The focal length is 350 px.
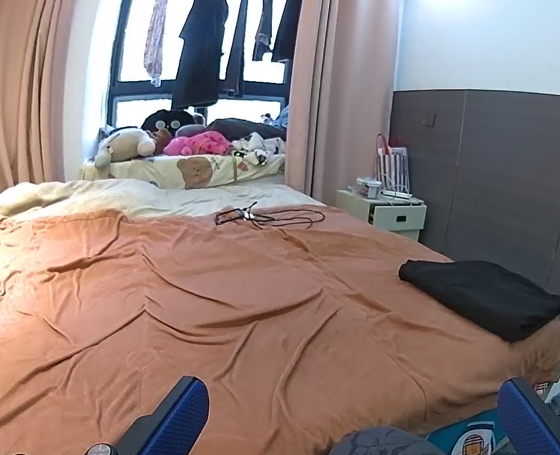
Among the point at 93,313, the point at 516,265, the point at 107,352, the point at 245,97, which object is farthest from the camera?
the point at 245,97

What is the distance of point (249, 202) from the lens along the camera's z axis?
1.583 meters

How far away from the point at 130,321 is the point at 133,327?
2.7cm

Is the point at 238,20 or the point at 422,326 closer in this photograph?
the point at 422,326

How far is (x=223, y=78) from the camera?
2.305 meters

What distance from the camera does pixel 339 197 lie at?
2175 millimetres

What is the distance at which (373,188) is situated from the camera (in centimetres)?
200.6

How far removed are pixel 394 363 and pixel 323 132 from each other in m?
1.839

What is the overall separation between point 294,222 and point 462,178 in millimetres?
1137

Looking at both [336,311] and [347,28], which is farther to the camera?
[347,28]

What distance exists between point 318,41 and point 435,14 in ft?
2.637

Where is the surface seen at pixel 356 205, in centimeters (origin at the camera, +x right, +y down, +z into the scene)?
(44.5, -13.3, 199.7)

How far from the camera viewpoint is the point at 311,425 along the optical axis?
0.339 m

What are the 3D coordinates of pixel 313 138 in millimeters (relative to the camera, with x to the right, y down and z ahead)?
(191, -557, 2108)

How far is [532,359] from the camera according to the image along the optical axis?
47.7cm

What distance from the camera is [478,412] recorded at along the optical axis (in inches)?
16.42

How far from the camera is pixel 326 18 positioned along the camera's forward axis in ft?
6.301

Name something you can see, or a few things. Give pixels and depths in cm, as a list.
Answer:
- folded black garment (483, 296): 58.8 cm
